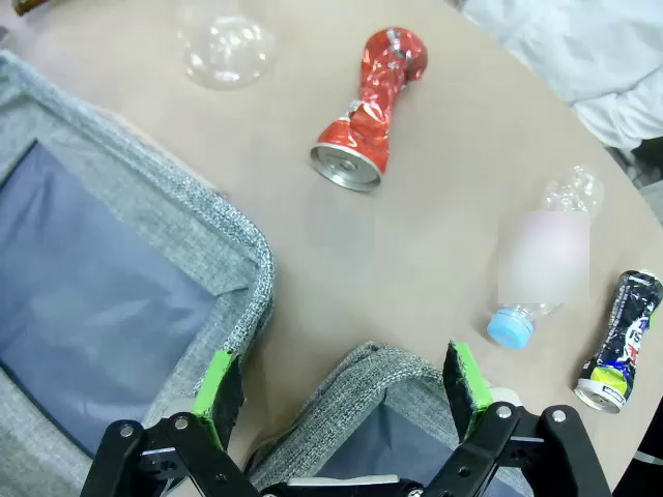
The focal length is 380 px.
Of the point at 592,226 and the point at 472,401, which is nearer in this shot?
the point at 472,401

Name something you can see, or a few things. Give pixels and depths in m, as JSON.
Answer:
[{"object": "red can", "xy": [365, 109], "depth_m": 0.238}]

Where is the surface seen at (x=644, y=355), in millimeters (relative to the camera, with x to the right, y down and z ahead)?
(349, 112, 304)

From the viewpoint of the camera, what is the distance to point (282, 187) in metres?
0.269

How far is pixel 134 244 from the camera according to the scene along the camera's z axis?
241 mm

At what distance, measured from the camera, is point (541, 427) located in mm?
85

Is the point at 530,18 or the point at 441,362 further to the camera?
the point at 530,18

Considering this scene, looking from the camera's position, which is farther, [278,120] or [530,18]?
[530,18]

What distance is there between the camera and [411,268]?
27.5cm

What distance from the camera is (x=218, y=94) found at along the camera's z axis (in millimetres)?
272

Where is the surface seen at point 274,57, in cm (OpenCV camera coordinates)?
(-4.9, -16.7, 28.3)

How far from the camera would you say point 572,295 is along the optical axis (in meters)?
0.295

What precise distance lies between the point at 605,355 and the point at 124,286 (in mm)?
392

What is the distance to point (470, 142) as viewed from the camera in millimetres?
298

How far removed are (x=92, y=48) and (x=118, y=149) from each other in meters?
0.193

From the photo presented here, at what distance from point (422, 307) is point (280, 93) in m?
0.200

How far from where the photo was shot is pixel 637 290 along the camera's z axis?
26.4 centimetres

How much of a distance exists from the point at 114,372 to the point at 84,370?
0.026 metres
